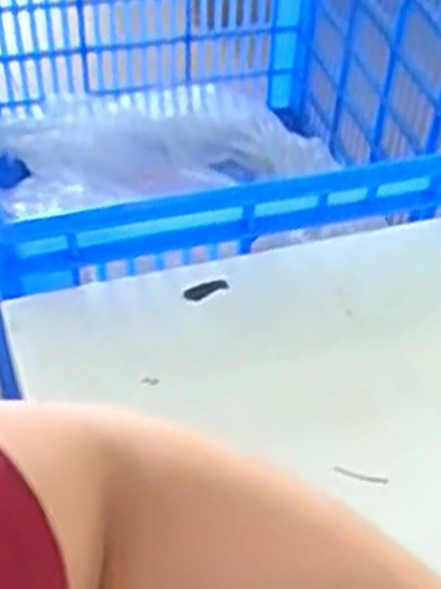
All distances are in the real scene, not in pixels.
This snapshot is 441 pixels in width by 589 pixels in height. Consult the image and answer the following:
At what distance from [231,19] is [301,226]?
67.3 cm

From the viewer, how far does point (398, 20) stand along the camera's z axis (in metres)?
1.029

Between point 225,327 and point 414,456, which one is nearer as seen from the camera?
point 414,456

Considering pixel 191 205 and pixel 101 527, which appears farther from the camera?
pixel 191 205

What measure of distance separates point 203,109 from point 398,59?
13.68 inches

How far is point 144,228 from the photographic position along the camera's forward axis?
64.3 cm

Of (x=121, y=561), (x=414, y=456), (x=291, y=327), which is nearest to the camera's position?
(x=121, y=561)

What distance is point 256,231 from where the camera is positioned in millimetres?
662

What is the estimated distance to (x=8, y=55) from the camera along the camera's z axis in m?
1.225

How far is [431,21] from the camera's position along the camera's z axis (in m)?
0.993

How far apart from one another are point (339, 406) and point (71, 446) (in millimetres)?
273

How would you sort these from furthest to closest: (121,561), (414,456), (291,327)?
(291,327) → (414,456) → (121,561)

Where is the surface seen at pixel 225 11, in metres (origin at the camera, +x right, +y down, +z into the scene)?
(0.007, -0.347, 1.262)

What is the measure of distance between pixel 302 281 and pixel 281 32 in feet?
2.429

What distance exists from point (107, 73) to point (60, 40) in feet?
0.246

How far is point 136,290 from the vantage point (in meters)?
0.654

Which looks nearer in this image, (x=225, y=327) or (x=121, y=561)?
(x=121, y=561)

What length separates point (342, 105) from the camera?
1.259m

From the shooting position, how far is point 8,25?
119.9 centimetres

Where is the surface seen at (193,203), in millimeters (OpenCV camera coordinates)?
(-17, -58, 645)

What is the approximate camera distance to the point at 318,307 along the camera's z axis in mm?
621

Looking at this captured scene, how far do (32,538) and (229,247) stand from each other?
41.3 cm

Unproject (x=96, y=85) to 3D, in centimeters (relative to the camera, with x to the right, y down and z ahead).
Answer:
(-15.6, -26.3, 129.1)
